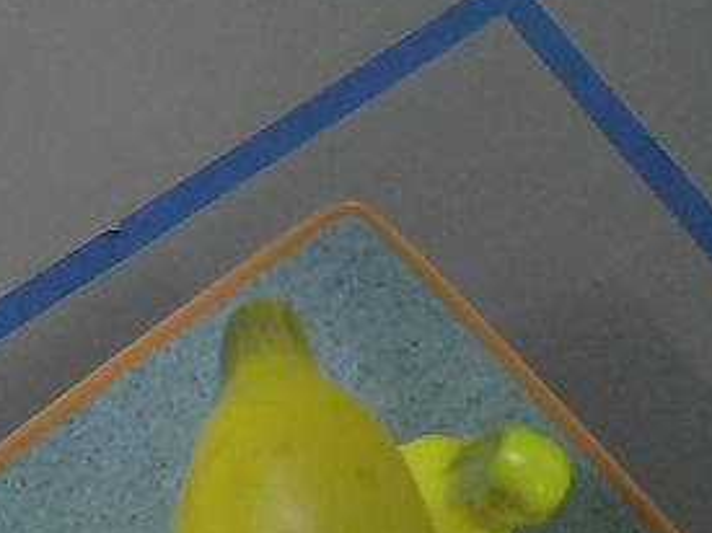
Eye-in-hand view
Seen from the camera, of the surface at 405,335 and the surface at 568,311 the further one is the surface at 568,311.
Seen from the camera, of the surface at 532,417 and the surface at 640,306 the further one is the surface at 640,306.
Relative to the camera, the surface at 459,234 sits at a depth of 34.2 centimetres.
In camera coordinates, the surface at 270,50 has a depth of 35.3 centimetres.
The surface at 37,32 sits 35.1 centimetres from the camera.
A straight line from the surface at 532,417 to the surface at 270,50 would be 14.1 centimetres long.
